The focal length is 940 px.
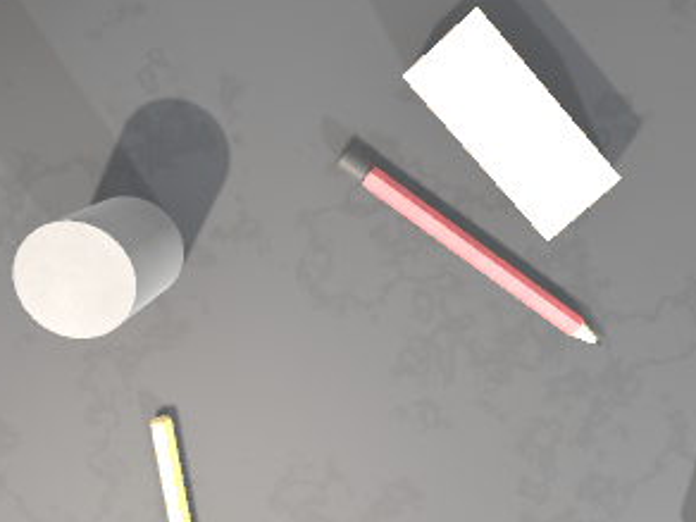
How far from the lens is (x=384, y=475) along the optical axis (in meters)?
0.329

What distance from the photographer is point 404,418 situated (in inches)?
12.71

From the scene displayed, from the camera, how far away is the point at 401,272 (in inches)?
12.27

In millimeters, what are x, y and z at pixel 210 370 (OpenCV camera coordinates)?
(-46, 38, 328)

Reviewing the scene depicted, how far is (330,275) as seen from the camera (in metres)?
0.315

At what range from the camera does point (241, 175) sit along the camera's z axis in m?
0.312

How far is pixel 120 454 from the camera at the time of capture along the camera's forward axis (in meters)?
0.340

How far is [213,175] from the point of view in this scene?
1.027 ft

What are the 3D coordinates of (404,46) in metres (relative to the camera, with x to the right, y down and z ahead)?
(0.018, -0.066, 0.296)

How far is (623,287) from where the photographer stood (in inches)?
11.90
